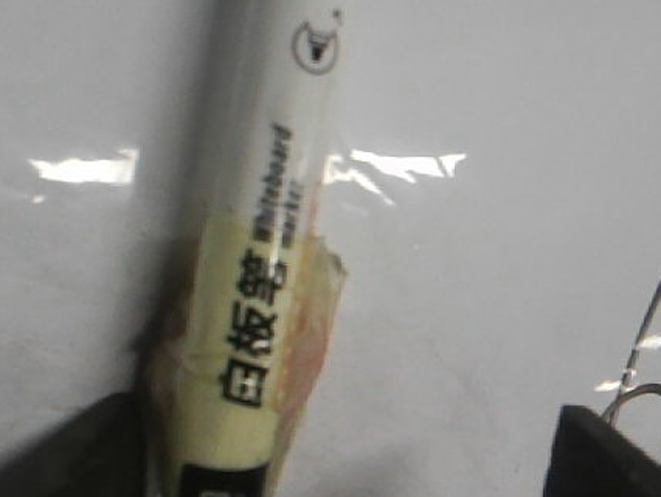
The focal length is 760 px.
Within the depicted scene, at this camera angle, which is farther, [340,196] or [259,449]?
[340,196]

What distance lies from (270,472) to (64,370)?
35mm

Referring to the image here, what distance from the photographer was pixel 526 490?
0.176 m

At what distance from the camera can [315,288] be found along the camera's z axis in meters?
0.125

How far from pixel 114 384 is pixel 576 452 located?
70 mm

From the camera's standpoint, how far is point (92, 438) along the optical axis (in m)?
0.097

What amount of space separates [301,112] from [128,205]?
0.115ft

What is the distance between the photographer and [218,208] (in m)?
0.102

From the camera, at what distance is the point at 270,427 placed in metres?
0.105

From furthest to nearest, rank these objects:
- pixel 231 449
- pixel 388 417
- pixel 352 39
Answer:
pixel 388 417 > pixel 352 39 > pixel 231 449

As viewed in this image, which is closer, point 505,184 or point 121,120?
point 121,120

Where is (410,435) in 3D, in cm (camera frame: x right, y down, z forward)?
(1.6, 3.8, 15.6)

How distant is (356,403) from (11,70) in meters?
0.083

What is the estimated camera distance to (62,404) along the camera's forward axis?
0.120 meters

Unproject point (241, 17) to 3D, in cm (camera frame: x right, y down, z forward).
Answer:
(-1.4, -3.6, 12.1)

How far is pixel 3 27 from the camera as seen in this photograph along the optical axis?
0.346ft

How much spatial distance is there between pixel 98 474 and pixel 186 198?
4.5 cm

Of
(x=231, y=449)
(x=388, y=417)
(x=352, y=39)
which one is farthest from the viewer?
(x=388, y=417)

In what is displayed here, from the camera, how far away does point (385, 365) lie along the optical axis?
0.149 m

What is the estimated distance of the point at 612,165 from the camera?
0.170 metres

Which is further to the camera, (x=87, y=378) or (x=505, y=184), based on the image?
(x=505, y=184)

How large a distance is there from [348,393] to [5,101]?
0.257 ft

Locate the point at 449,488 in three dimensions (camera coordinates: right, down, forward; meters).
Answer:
(0.025, 0.051, 0.164)
